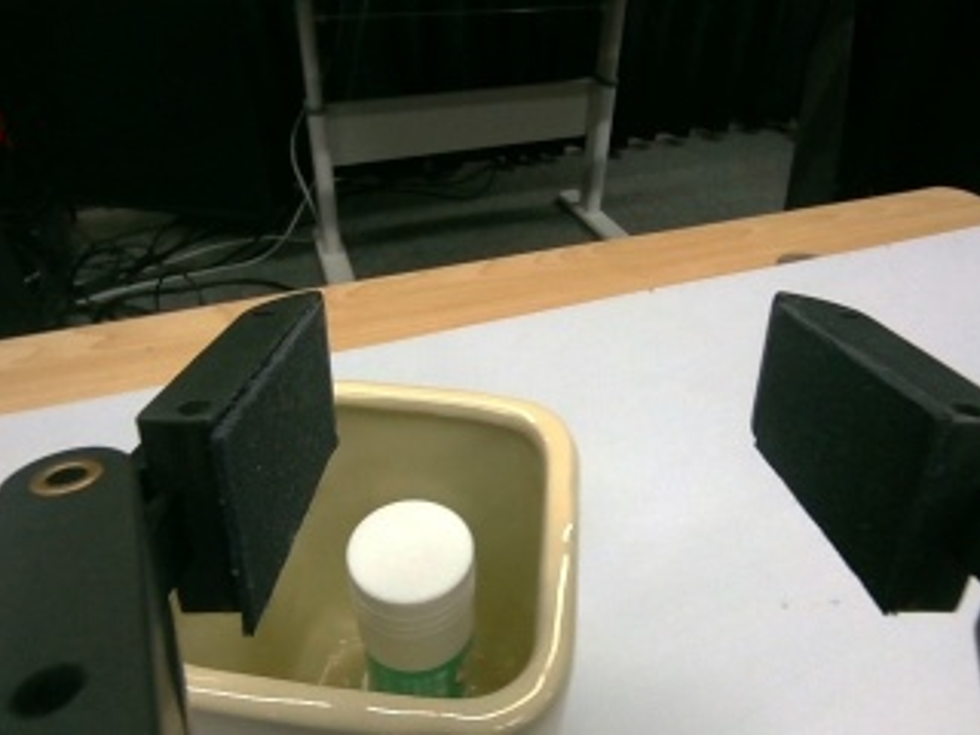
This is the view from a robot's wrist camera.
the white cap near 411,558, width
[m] roughly 0.023m
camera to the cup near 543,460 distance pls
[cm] That's 15.5cm.
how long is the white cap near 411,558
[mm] 34mm end to end.
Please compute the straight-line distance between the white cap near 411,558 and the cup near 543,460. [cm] That's roughly 3.9cm.
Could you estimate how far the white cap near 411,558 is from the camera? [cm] It's 13.3cm away.
